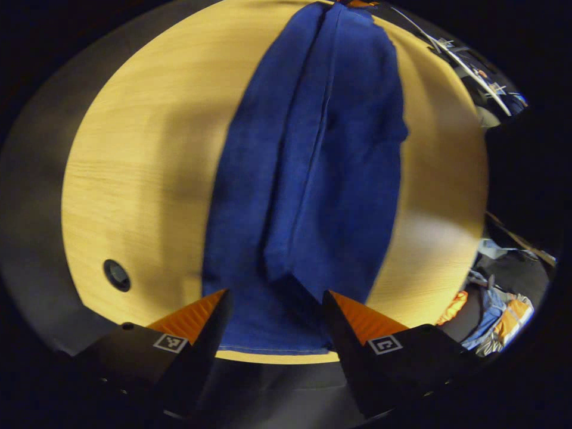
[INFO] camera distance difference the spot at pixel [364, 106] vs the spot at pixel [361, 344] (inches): 4
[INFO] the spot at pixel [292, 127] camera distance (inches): 7
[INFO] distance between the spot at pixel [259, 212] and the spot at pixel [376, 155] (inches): 6
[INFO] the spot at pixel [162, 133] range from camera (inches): 6
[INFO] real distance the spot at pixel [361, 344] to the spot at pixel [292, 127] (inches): 8
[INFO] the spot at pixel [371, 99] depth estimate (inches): 7
